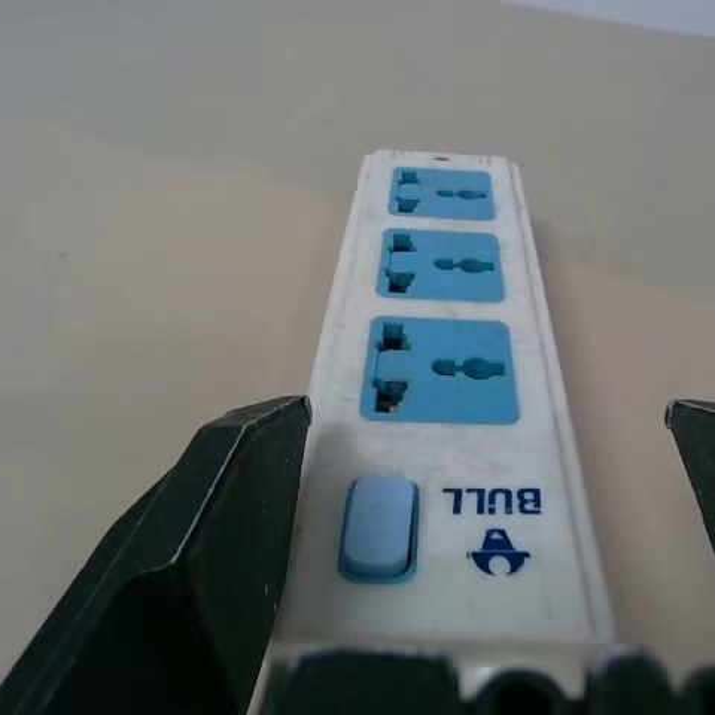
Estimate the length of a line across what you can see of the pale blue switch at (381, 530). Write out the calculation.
Physical span ≈ 1.1 cm
Endpoints: (343, 530), (414, 530)
Span in pixels = 414 - 343 = 71 px
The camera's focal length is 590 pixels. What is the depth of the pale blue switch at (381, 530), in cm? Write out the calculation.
Depth = focal length × physical span / span in pixels = 590 × 1.1 / 71 = 9.1 cm
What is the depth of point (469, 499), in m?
0.103
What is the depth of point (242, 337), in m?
0.168
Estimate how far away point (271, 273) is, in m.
0.190
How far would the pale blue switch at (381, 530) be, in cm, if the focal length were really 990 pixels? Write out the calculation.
Depth = focal length × physical span / span in pixels = 990 × 1.1 / 71 = 15.3 cm
